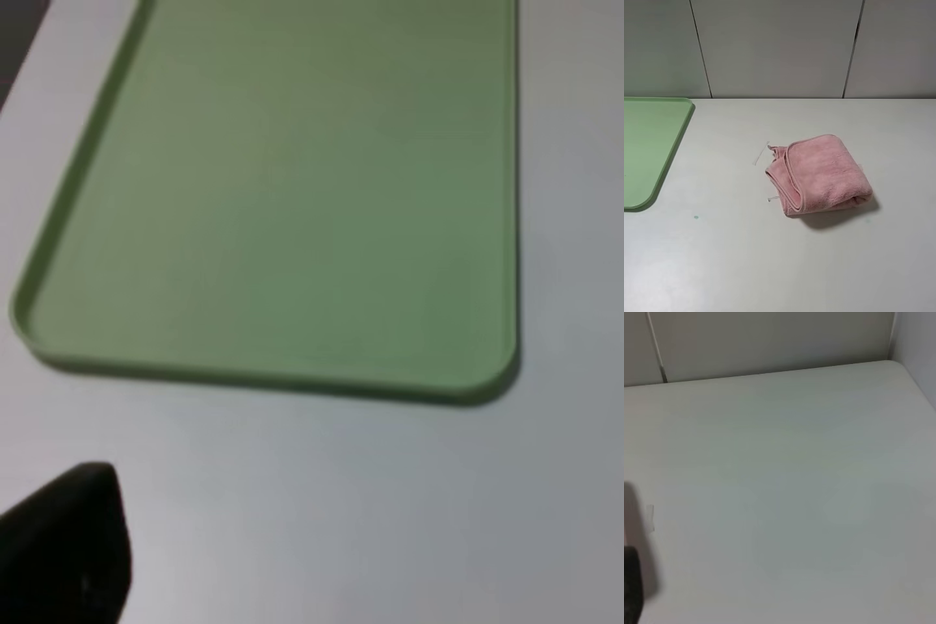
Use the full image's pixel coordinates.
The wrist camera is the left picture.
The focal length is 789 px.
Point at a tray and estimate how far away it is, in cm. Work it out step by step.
Location: (298, 195)
Opposite edges: (55, 201), (516, 201)
Span in the image = 516 - 55 = 461 px
Actual span ≈ 26.2 cm
Depth = focal length * actual span / span in the image = 789 * 26.2 / 461 = 44.8 cm
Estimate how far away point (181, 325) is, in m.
0.407
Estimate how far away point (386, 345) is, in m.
0.408
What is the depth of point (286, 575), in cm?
34.1
